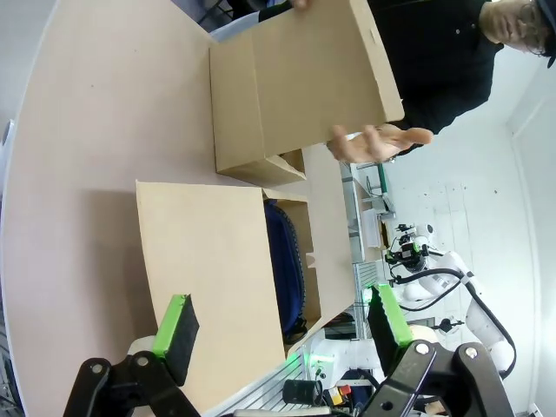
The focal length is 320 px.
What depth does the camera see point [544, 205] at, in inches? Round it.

~105 in

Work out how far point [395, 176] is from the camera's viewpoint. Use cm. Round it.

~372 cm

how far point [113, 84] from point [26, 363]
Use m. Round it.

~0.30 m

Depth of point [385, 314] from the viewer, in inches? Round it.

~5 in

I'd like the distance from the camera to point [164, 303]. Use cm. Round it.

~26 cm

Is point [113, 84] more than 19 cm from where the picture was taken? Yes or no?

Yes

